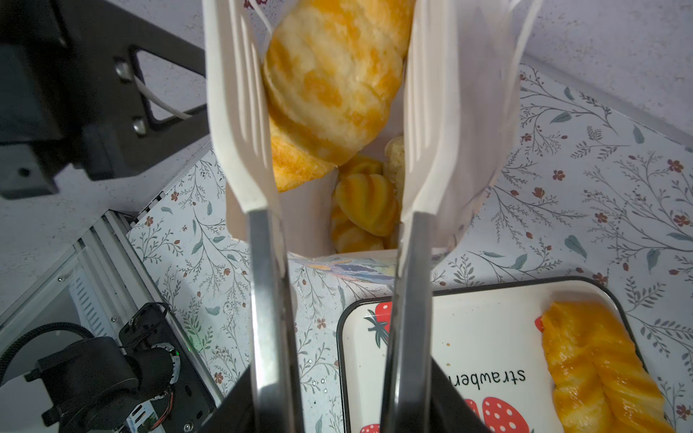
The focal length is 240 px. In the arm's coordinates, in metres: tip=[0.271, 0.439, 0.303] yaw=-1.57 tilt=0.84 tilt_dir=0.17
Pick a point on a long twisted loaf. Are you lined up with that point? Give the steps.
Long twisted loaf: pixel (600, 371)
Going straight down, the gripper lands at: (379, 319)
Offset right in the image ≈ 0.241 m
Offset up in the image ≈ -0.050 m
Image right, in the arm's axes = (cos(yaw), sin(yaw)) = (cos(-1.57), sin(-1.57)) = (0.001, -1.000)
Image up, in the arm's axes = (-sin(yaw), cos(yaw)) = (1.000, 0.001)
Move = offset right · image right + offset up · image up = 0.241 · (0.001, -1.000) + (-0.050) · (1.000, 0.001) = (-0.050, -0.241) m
New position = tip + move = (0.271, 0.439) + (-0.050, -0.241) = (0.221, 0.198) m
Length of the move = √((-0.050)² + (-0.241)²) = 0.246 m
Lined up (within 0.02 m)? 0.246 ≥ 0.02, so no
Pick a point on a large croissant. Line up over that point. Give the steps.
Large croissant: pixel (334, 82)
Going straight down, the gripper lands at: (379, 319)
Offset right in the image ≈ 0.004 m
Offset up in the image ≈ 0.095 m
Image right, in the arm's axes = (cos(yaw), sin(yaw)) = (cos(-1.57), sin(-1.57)) = (0.001, -1.000)
Image up, in the arm's axes = (-sin(yaw), cos(yaw)) = (1.000, 0.001)
Move = offset right · image right + offset up · image up = 0.004 · (0.001, -1.000) + 0.095 · (1.000, 0.001) = (0.095, -0.004) m
New position = tip + move = (0.271, 0.439) + (0.095, -0.004) = (0.366, 0.435) m
Length of the move = √(0.095² + (-0.004)²) = 0.095 m
Lined up to begin with (within 0.02 m)? 0.095 ≥ 0.02, so no
